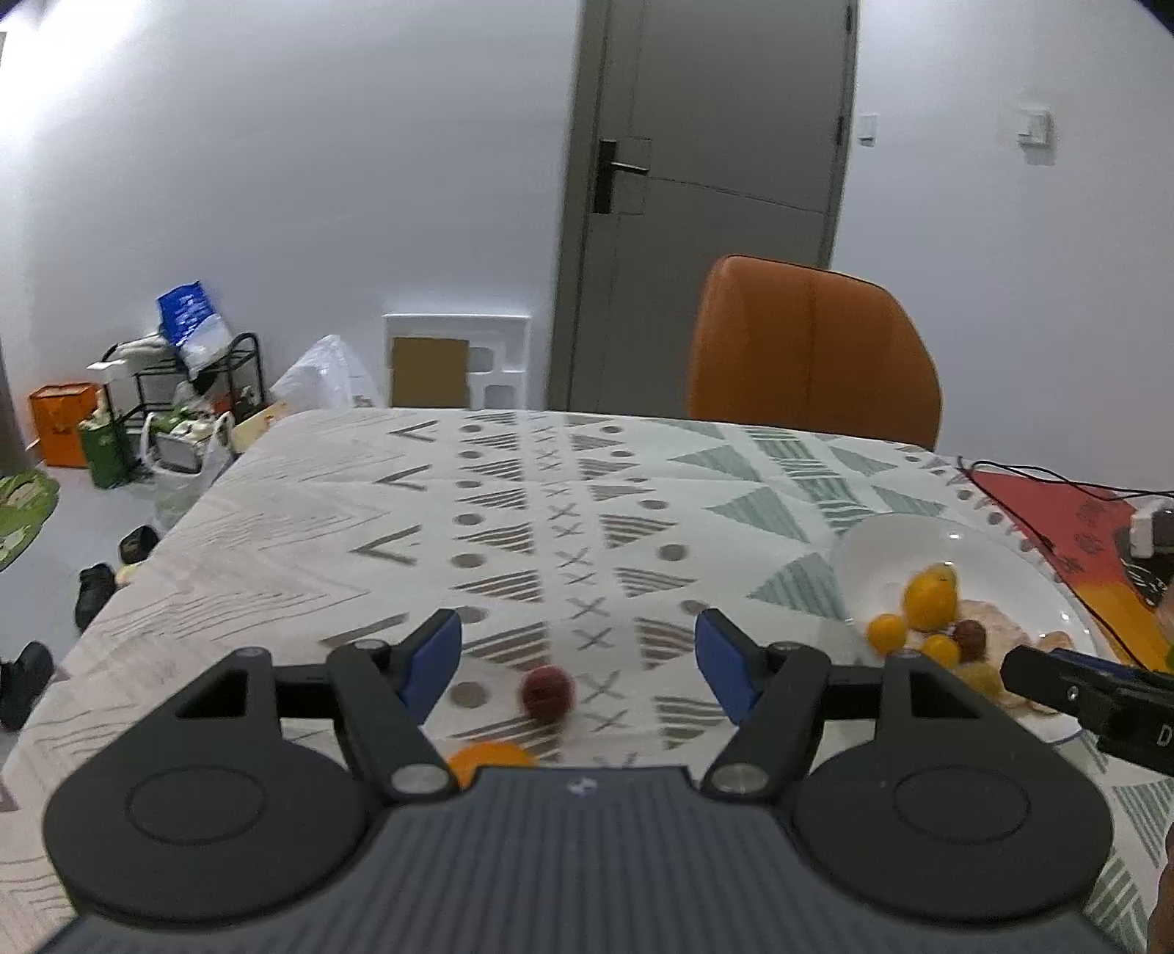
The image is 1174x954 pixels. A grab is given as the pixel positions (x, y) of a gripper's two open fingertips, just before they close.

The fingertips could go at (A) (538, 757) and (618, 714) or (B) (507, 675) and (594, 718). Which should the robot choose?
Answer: B

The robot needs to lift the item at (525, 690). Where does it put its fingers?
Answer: [[490, 735], [595, 672]]

